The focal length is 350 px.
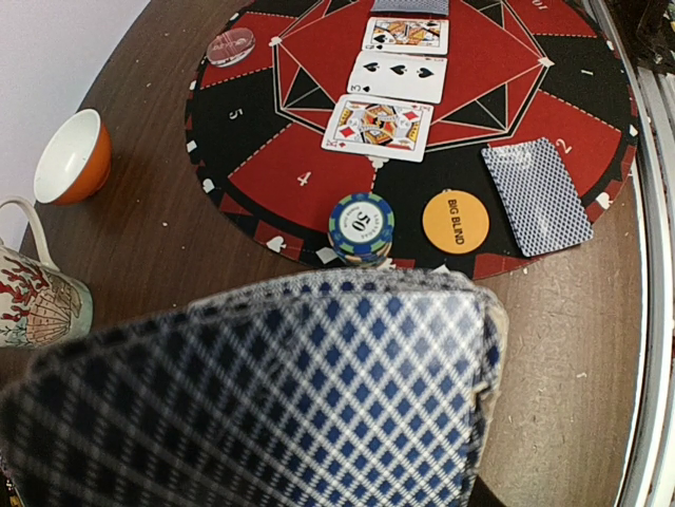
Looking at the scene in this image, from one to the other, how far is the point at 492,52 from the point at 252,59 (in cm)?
25.1

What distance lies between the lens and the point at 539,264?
0.751 ft

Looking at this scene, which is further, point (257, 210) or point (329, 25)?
point (329, 25)

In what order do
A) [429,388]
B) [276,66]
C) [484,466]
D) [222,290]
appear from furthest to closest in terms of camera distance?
[276,66]
[222,290]
[484,466]
[429,388]

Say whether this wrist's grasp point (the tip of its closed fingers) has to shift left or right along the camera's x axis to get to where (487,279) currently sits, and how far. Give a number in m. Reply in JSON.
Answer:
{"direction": "right", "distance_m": 0.097}

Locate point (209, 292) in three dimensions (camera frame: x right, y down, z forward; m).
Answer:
(-0.111, 0.023, 0.270)

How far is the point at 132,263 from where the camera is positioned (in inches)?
11.59

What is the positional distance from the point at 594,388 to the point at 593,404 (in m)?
0.01

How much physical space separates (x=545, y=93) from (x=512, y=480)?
12.48 inches

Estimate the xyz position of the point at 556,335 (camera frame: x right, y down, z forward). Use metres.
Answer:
(0.145, 0.049, 0.214)

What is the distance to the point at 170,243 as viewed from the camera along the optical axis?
0.29 m

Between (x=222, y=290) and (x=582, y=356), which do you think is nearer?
(x=582, y=356)

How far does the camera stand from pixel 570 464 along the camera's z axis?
187 millimetres

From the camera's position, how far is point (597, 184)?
233 mm

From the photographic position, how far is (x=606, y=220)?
226mm

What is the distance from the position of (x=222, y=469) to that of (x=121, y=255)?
32.6 centimetres

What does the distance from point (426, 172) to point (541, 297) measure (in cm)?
12.6

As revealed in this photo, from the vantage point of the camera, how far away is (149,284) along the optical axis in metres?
0.28

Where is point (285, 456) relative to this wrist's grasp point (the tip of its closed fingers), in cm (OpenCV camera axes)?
(-1.1, -2.2, -4.3)

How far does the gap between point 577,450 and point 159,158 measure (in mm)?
450

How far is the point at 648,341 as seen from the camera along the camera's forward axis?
19.7 cm

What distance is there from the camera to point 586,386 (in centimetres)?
20.0

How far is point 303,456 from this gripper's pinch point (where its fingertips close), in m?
0.05

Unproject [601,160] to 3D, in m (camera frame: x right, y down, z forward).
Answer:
(0.214, -0.087, 0.237)

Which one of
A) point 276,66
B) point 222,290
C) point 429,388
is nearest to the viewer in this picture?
point 429,388

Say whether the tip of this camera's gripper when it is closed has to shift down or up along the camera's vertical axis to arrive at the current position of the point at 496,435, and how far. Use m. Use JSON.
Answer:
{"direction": "down", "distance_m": 0.062}

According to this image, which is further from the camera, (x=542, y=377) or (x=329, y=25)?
(x=329, y=25)
